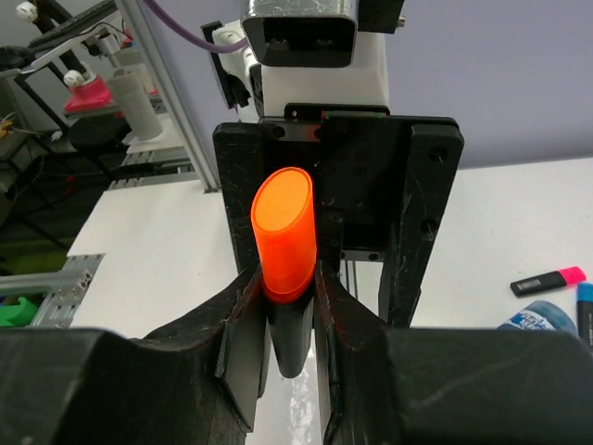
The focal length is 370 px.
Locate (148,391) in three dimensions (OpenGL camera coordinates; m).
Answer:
(-0.020, -0.022, -0.046)

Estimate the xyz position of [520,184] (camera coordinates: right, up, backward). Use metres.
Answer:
(0.424, 0.071, -0.709)

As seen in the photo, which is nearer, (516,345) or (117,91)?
(516,345)

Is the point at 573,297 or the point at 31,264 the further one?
the point at 31,264

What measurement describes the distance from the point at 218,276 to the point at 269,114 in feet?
1.776

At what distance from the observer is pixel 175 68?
67.4 centimetres

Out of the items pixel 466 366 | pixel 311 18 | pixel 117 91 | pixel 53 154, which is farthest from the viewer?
pixel 53 154

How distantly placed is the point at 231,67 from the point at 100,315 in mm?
500

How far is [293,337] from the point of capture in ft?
0.456

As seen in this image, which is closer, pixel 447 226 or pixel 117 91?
pixel 447 226

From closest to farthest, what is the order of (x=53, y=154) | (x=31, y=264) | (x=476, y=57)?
(x=476, y=57), (x=31, y=264), (x=53, y=154)

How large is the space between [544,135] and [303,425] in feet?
2.399

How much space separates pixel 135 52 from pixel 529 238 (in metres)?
0.922

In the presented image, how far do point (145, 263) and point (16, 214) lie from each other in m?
1.965

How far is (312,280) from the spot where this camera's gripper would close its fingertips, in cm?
2.8

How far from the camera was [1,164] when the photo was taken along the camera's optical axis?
78.59 inches

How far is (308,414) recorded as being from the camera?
484mm

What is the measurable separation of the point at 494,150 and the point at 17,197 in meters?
2.564

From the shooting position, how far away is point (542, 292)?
1.805ft

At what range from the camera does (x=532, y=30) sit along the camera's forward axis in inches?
23.97

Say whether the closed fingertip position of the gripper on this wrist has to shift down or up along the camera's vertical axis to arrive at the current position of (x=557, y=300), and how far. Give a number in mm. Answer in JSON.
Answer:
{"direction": "down", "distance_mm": 102}

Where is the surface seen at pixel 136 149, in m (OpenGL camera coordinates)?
(-0.483, 0.202, -1.041)

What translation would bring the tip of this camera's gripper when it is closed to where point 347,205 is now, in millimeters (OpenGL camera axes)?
(28, 27, -38)

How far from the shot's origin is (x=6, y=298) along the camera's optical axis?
72.6cm

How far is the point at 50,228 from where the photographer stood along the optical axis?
2.099m

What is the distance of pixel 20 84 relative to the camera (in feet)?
4.967

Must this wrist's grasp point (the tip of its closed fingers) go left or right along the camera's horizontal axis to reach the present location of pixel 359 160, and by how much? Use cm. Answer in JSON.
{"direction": "right", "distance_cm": 3.1}
